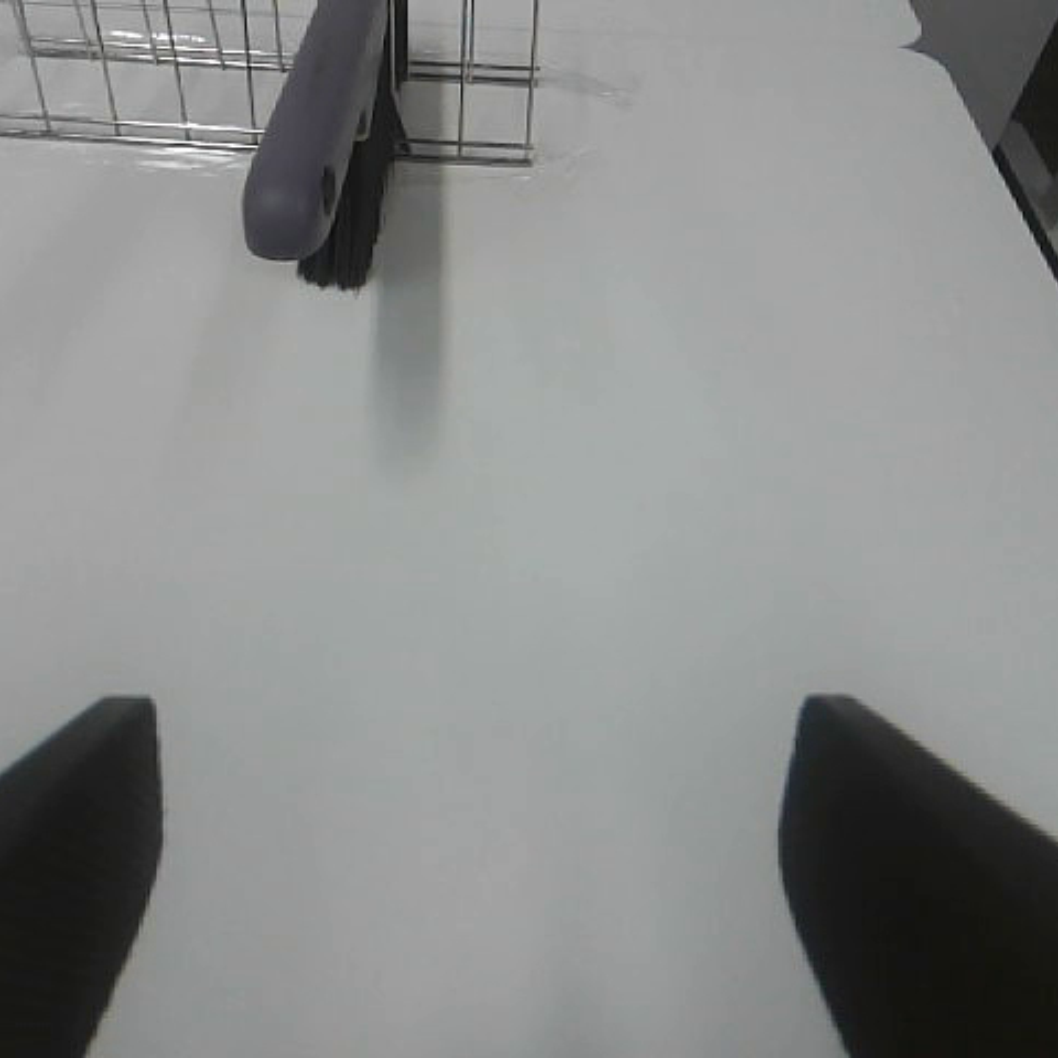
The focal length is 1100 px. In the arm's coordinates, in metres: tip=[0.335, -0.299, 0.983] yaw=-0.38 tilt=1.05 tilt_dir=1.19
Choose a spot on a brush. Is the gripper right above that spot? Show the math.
Brush: pixel (320, 133)
Spot straight below the gripper: below the picture
Gap right in the picture ≈ -0.047 m
Gap up in the picture ≈ 0.284 m
Picture right, in the arm's axes = (cos(yaw), sin(yaw)) = (cos(-0.38), sin(-0.38)) = (0.929, -0.371)
Picture up, in the arm's axes = (-sin(yaw), cos(yaw)) = (0.371, 0.929)
Move = gap right · picture right + gap up · picture up = -0.047 · (0.929, -0.371) + 0.284 · (0.371, 0.929) = (0.062, 0.281) m
Goal = tip + move = (0.335, -0.299) + (0.062, 0.281) = (0.397, -0.018) m
Length of the move = √(0.062² + 0.281²) = 0.288 m
Lined up (within 0.02 m)? 0.288 ≥ 0.02, so no
